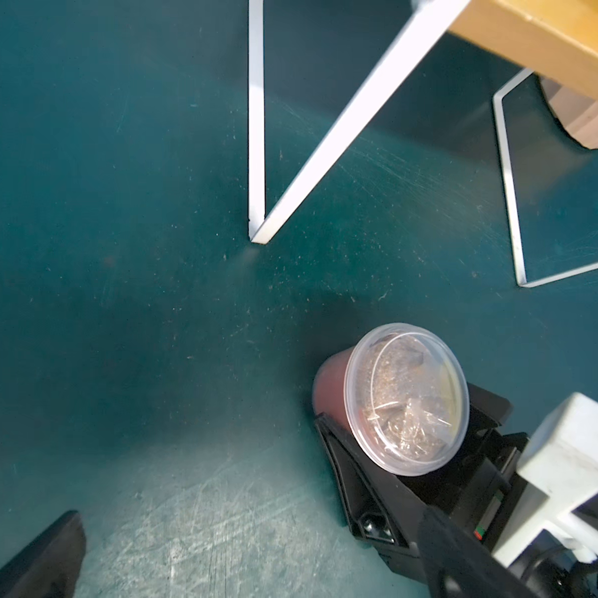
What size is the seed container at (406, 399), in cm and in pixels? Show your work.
True size ≈ 7.8 cm
Edge pixels: (346, 349), (460, 444)
Size in the image = √((460 - 346)² + (444 - 349)²) = 148 px
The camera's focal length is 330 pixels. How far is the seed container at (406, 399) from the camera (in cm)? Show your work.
Depth = focal length · true size / size in the image = 330 · 7.8 / 148 = 17.4 cm
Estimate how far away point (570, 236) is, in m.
0.365
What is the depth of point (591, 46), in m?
0.107
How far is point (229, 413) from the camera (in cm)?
20.8
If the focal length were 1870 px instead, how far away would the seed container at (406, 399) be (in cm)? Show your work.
Depth = focal length · true size / size in the image = 1870 · 7.8 / 148 = 98.6 cm
